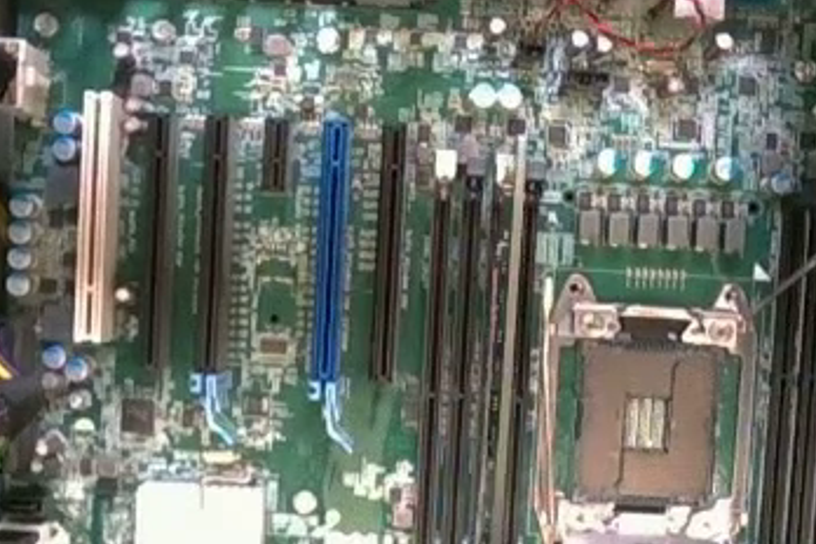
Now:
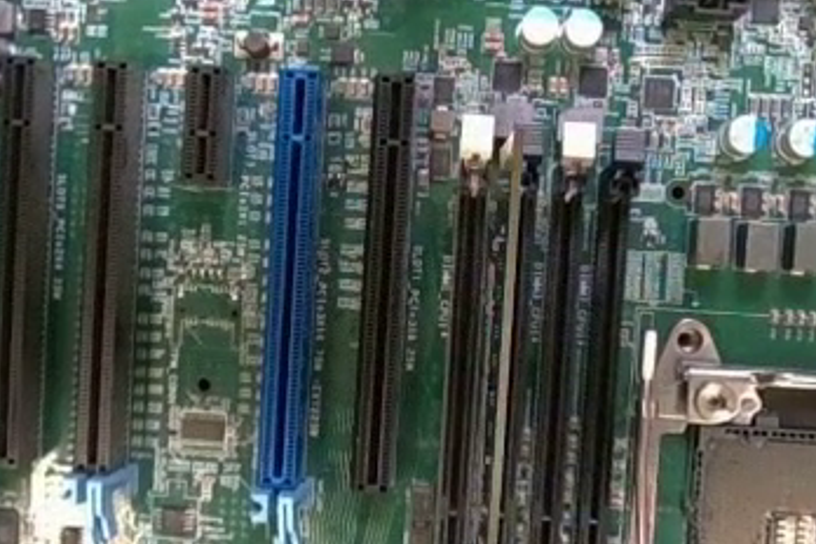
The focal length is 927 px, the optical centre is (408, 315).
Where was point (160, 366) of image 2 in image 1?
[246, 307]
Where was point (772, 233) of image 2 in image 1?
[625, 221]
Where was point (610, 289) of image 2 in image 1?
[527, 256]
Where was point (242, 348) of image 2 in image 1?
[299, 295]
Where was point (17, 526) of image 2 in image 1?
[153, 411]
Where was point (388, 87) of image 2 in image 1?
[392, 132]
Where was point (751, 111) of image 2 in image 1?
[613, 146]
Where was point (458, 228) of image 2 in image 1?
[434, 219]
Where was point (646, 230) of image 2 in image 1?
[549, 220]
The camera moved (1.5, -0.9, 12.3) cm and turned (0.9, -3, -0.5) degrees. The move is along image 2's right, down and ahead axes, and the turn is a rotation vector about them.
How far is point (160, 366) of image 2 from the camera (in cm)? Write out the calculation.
Same point in image 1: (246, 307)
Lens distortion: small
With the camera's turn undone = (246, 307) rotated by (-0.9, 3, 0.5) degrees = (296, 320)
Parallax in x = 296 - 160 = 136 px
Pixels from centre = 296 - 408 = -112 px
Depth = (focal length * move right - pixels from centre * move ahead) / parallax = (927 * 1.5 - (-112) * 12.3) / 136 = (1390.5 - (-1377.6)) / 136 = 2768.1 / 136 = 20.4 cm
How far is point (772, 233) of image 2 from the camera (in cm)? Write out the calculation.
Same point in image 1: (625, 221)
Lens distortion: small
With the camera's turn undone = (625, 221) rotated by (-0.9, 3, 0.5) degrees = (677, 237)
Parallax in x = 677 - 772 = -95 px
Pixels from centre = 677 - 408 = 269 px
Depth = (focal length * move right - pixels from centre * move ahead) / parallax = (927 * 1.5 - 269 * 12.3) / (-95) = (1390.5 - 3308.7) / (-95) = -1918.2 / (-95) = 20.2 cm
